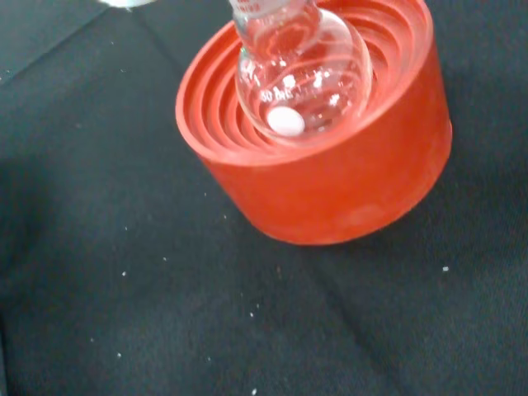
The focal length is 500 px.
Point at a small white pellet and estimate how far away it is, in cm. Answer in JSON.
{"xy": [285, 120], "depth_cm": 16.7}
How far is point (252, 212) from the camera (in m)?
0.189
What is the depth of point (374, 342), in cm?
16.0
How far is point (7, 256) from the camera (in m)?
0.256
